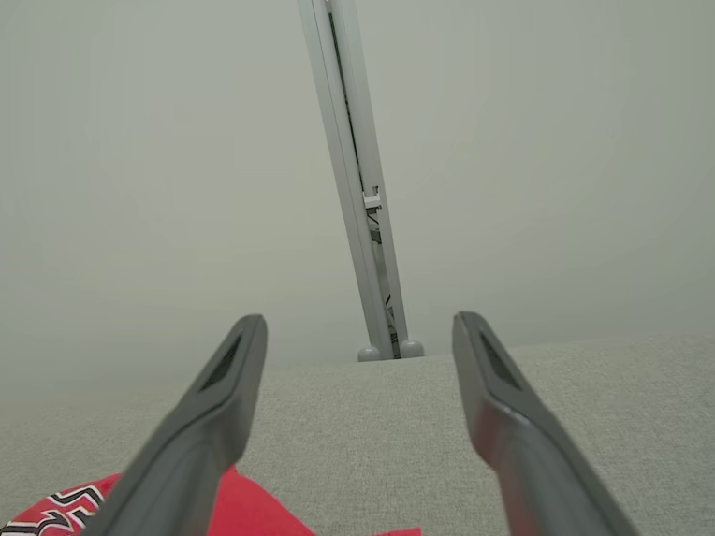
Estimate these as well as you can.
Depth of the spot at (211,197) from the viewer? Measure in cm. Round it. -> 72 centimeters
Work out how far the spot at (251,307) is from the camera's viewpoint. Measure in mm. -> 769 millimeters
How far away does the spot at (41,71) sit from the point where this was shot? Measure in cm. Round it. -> 68 centimeters
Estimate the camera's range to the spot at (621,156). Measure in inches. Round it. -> 25 inches
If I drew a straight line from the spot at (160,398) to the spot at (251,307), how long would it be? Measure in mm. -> 296 millimeters
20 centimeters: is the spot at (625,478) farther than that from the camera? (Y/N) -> Y
